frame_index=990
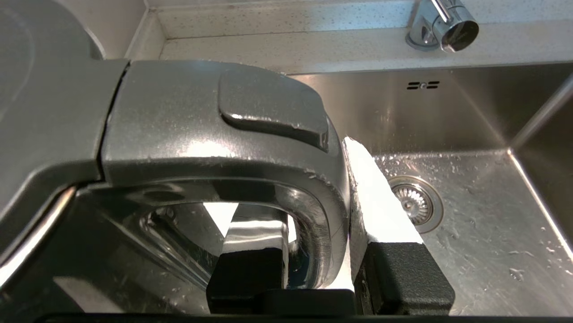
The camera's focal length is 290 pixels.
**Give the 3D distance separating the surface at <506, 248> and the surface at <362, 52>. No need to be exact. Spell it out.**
forty-one centimetres

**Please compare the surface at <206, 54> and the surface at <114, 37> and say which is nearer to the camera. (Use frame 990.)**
the surface at <114, 37>

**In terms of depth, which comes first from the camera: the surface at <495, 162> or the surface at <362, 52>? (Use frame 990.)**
the surface at <362, 52>

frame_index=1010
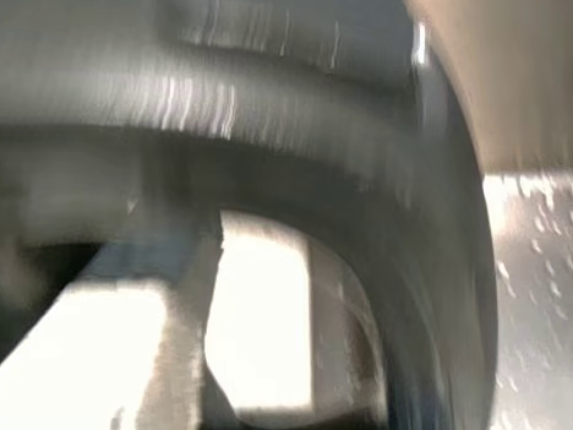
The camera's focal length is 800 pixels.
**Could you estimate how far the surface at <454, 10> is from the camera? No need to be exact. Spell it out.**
forty-six centimetres

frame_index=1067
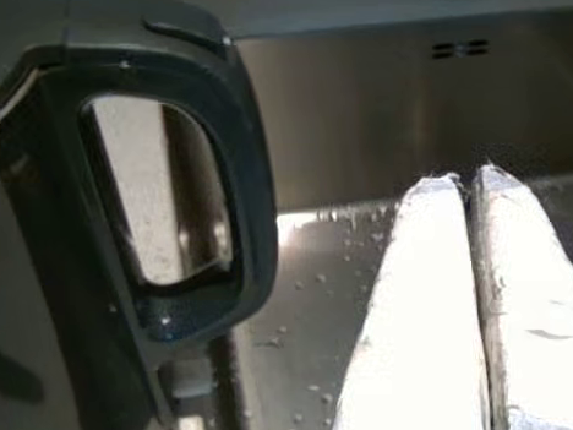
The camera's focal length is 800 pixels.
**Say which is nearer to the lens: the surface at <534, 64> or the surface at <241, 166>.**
the surface at <241, 166>

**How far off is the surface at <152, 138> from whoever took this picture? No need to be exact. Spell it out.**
fifty-four centimetres

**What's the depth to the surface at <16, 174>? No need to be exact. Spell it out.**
twenty-four centimetres

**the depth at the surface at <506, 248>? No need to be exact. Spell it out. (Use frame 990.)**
forty-nine centimetres

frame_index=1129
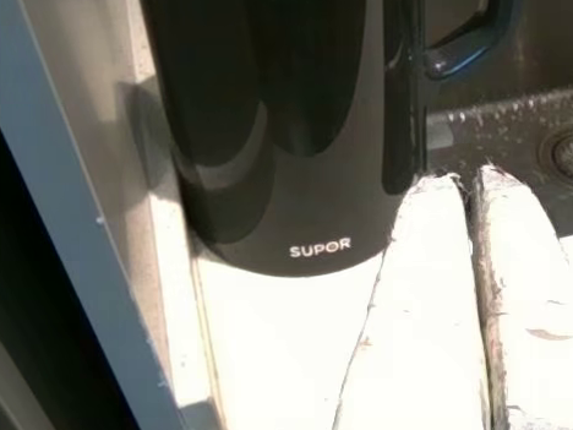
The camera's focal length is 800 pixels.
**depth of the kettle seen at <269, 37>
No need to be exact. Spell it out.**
thirty-five centimetres

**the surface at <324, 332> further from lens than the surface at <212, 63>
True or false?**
true

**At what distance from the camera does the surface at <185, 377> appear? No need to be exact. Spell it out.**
thirty-six centimetres

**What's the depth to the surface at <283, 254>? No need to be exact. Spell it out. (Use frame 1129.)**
forty-four centimetres

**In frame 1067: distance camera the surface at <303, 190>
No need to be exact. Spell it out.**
seventy-five centimetres

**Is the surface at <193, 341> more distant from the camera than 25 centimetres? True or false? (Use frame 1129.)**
true

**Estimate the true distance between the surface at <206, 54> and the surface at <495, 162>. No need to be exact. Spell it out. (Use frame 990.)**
fifty-eight centimetres

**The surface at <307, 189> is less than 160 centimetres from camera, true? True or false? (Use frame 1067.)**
true

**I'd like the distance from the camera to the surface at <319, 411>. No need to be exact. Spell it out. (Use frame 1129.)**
thirty-nine centimetres

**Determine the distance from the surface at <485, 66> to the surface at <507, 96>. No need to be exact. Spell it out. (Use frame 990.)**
nine centimetres

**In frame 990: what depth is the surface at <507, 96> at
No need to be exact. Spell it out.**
forty-eight centimetres

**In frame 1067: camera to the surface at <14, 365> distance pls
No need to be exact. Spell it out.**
twenty-seven centimetres

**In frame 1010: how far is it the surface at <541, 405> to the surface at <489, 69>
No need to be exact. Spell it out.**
twenty-two centimetres

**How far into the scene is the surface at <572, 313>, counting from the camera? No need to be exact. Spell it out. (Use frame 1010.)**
fifty-three centimetres

